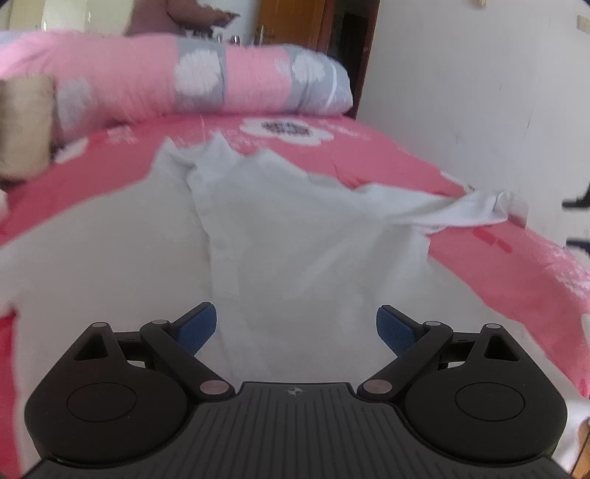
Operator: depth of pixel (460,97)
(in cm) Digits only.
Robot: 117.9
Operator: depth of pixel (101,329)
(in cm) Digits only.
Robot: 7.8
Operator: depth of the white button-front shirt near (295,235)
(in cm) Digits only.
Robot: 27.3
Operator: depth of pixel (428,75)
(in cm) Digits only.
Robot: 131.9
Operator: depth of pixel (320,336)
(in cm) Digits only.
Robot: 18.4
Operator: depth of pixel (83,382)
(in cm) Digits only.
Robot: 4.9
